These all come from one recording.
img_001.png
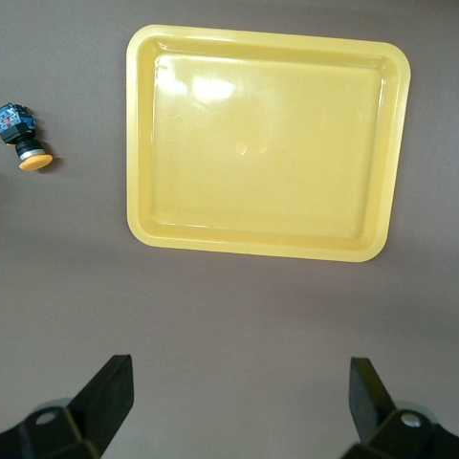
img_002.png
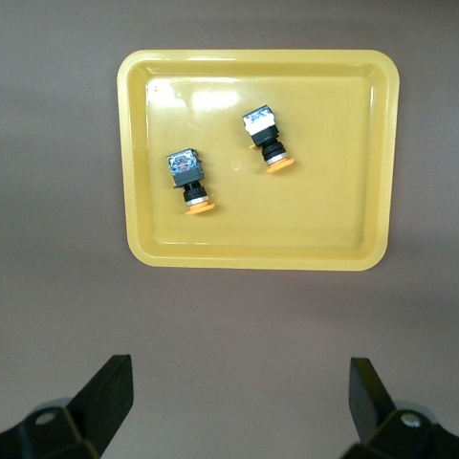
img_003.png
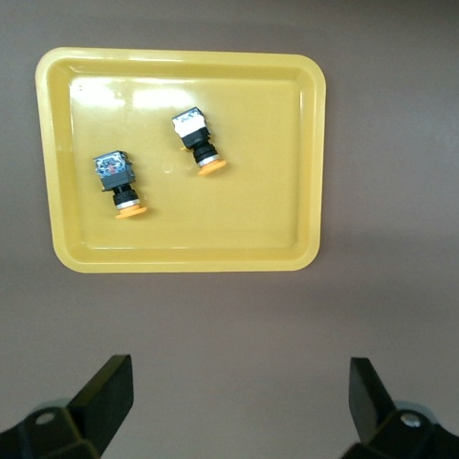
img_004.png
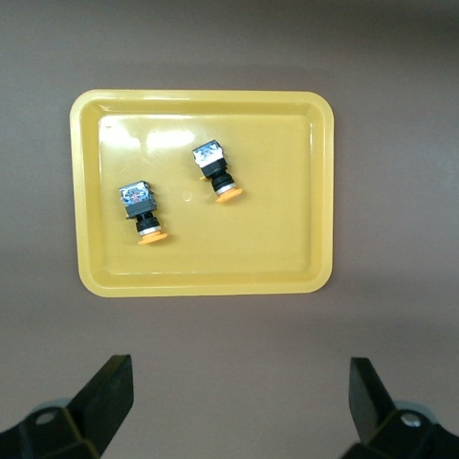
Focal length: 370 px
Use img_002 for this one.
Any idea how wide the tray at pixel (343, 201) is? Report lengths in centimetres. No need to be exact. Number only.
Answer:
33
